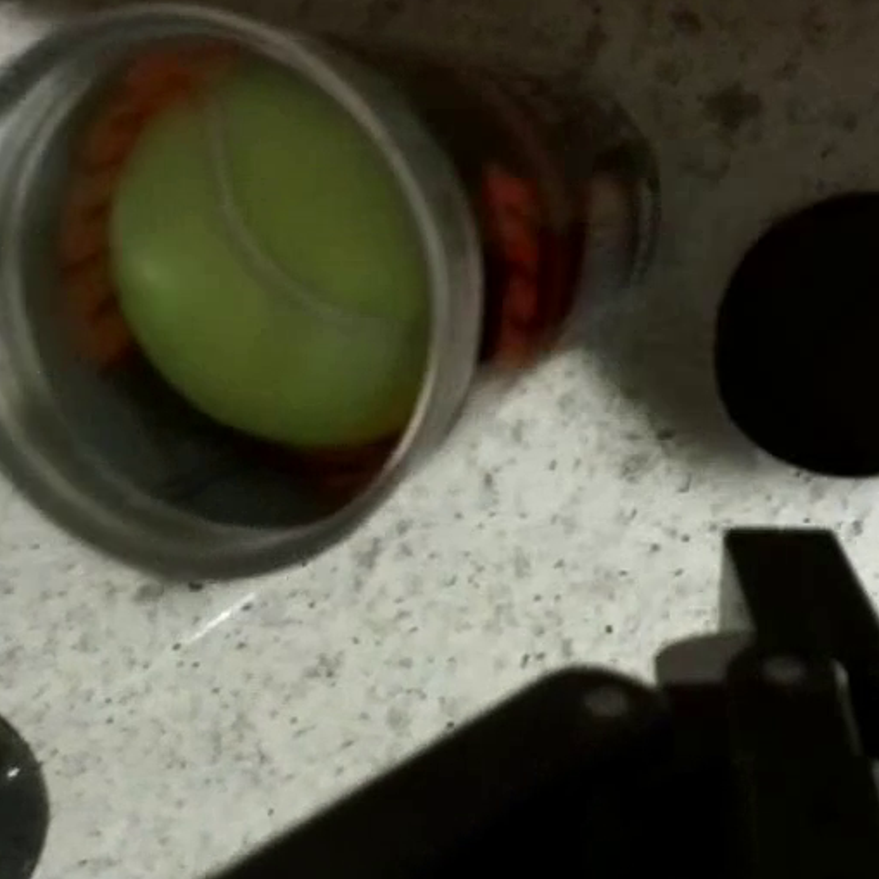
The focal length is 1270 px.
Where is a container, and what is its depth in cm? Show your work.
Pixel: (187, 137)
Edges: (218, 576), (329, 40)
Size in the image = √((329 - 218)² + (576 - 40)²) = 547 px
Physical size ≈ 7.4 cm
Depth = focal length × physical size / size in the image = 1270 × 7.4 / 547 = 17.2 cm
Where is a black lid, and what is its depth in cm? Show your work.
Pixel: (862, 306)
Edges: (860, 194), (860, 475)
Size in the image = 475 - 194 = 281 px
Physical size ≈ 7.8 cm
Depth = focal length × physical size / size in the image = 1270 × 7.8 / 281 = 35.3 cm
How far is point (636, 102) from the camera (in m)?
0.356
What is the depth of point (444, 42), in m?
0.365
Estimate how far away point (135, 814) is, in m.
0.463
